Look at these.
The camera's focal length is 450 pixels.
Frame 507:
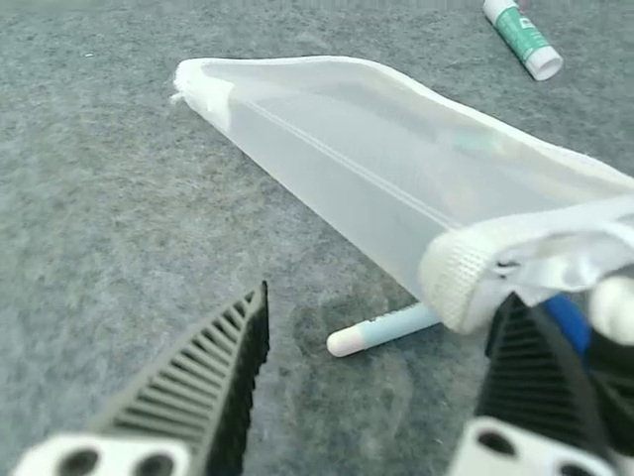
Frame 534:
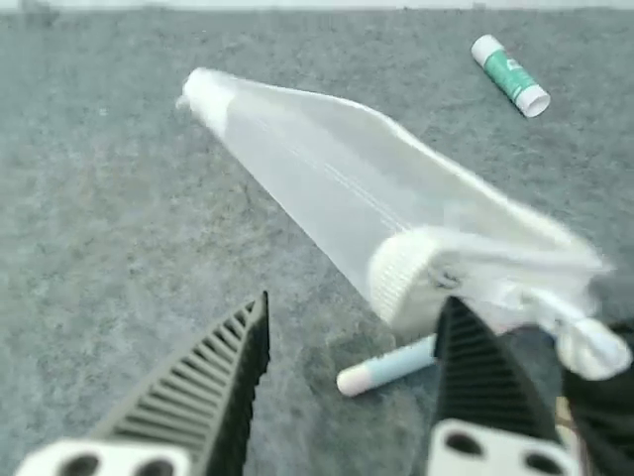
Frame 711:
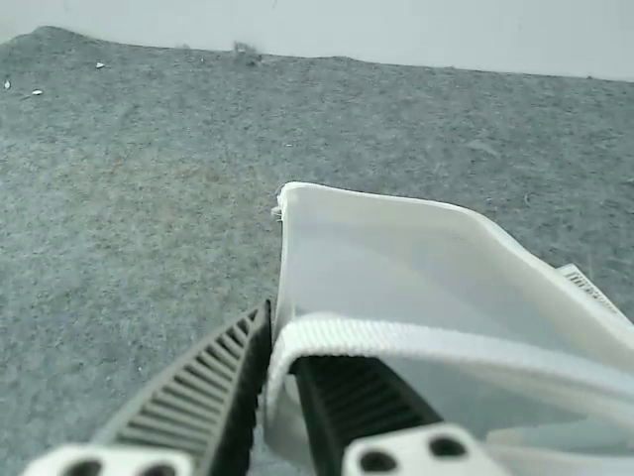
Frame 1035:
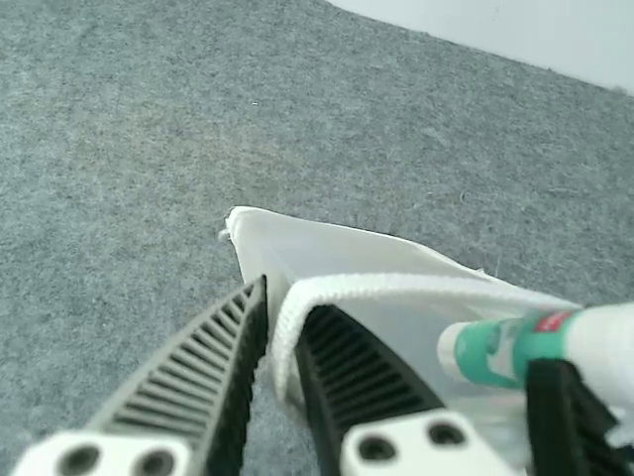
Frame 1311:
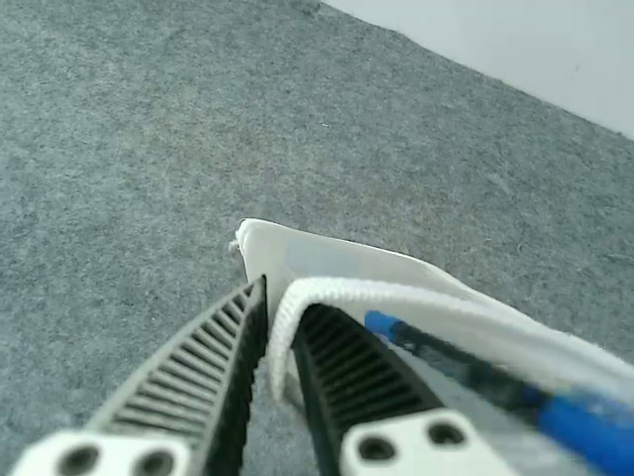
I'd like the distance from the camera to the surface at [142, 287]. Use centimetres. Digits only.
28.0
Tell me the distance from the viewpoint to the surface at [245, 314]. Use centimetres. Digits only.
11.6
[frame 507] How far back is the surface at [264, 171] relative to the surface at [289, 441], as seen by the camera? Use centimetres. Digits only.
6.5
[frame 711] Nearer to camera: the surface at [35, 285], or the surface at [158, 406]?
surface at [158, 406]
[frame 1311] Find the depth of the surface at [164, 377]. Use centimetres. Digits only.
9.2
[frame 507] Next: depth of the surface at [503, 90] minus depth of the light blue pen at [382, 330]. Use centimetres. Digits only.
8.9
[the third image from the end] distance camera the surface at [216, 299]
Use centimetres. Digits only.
33.9
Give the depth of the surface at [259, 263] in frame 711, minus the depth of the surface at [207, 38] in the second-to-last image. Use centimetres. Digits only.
-14.6
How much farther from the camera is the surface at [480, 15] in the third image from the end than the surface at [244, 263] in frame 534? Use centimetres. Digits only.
28.2
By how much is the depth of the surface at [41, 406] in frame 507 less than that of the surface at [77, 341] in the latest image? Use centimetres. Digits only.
8.0
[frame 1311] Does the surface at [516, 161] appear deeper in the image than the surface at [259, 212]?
Yes.
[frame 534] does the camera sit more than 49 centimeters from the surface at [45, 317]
No.
